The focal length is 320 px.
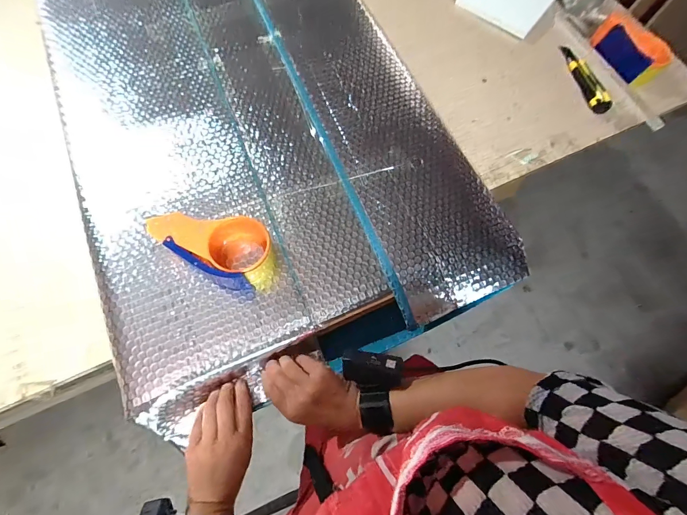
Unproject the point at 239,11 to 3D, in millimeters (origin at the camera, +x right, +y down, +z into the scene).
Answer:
(-206, -488, 637)

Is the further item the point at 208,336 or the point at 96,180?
the point at 96,180

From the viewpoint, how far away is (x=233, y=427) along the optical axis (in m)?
0.385

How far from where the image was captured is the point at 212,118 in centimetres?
53.6

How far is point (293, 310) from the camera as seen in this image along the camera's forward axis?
1.459 ft

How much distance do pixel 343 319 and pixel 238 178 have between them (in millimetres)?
274

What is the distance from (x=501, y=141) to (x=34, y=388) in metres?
0.883

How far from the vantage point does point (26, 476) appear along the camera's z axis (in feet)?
3.567

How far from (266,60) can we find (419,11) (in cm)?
43.2

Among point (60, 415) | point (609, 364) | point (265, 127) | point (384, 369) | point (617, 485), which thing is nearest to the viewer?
point (617, 485)

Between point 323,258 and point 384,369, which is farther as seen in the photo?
point 323,258

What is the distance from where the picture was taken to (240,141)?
1.733 ft

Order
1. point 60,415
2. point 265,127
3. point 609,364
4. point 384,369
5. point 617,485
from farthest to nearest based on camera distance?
1. point 609,364
2. point 60,415
3. point 265,127
4. point 384,369
5. point 617,485

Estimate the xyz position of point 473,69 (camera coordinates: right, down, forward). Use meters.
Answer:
(0.284, -0.411, 0.700)

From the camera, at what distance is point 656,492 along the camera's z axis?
0.195 meters

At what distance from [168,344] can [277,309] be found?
0.474ft

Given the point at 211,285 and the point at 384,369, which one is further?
the point at 211,285

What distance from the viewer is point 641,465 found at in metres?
0.208

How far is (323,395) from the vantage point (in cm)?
38.5

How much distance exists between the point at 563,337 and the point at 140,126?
5.445 ft

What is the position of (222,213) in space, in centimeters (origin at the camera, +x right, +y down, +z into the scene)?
(-18.2, -6.6, 48.4)

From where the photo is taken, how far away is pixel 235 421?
0.389 meters

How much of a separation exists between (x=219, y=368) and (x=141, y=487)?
1.132m
